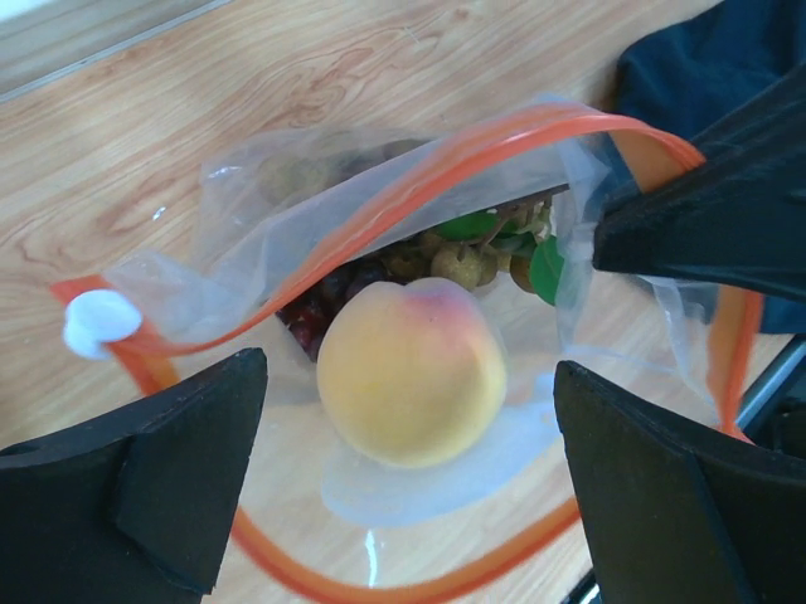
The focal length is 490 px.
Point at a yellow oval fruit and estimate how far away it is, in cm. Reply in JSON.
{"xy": [412, 359], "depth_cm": 17.6}
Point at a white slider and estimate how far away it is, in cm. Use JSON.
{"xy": [98, 317], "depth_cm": 11.8}
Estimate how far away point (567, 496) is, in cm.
33.6
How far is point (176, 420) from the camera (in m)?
0.094
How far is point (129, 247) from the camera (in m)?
0.280
